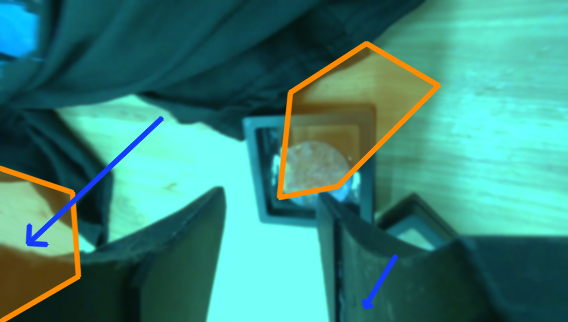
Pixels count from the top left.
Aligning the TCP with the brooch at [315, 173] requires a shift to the right.
